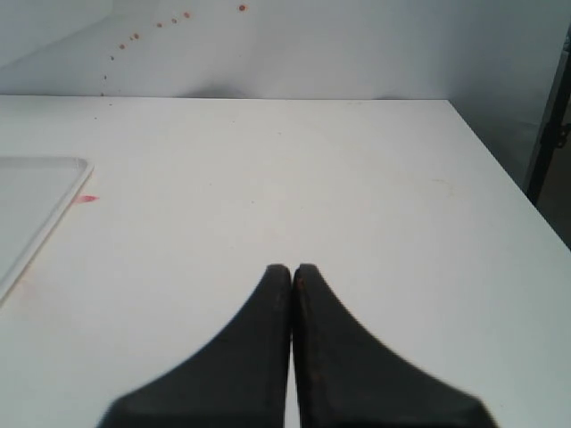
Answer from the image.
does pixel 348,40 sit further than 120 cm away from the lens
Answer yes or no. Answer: no
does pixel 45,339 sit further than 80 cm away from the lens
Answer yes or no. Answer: no
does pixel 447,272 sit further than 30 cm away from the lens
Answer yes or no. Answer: yes
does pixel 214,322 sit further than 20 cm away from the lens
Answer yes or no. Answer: yes
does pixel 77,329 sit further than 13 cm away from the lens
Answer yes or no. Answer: yes
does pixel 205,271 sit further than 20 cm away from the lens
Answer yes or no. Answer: yes
